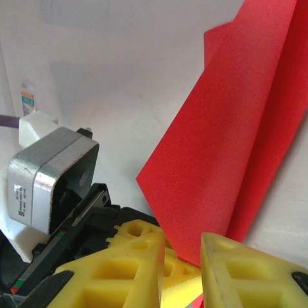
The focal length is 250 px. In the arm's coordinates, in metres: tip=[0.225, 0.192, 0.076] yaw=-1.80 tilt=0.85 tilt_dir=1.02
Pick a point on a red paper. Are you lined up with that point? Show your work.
Red paper: at (232, 142)
Going straight down, the gripper lands at: (270, 198)
Offset right in the picture ≈ -0.008 m
Offset up in the picture ≈ 0.033 m
Picture right, in the arm's axes = (cos(yaw), sin(yaw)) = (cos(-1.80), sin(-1.80)) = (-0.227, -0.974)
Picture up, in the arm's axes = (-sin(yaw), cos(yaw)) = (0.974, -0.227)
Move = offset right * picture right + offset up * picture up = -0.008 * (-0.227, -0.974) + 0.033 * (0.974, -0.227) = (0.034, 0.000) m
Goal = tip + move = (0.225, 0.192) + (0.034, 0.000) = (0.259, 0.192) m
Length of the move = sqrt(0.034^2 + 0.000^2) = 0.034 m
Lined up (within 0.02 m)? 0.034 >= 0.02, so no
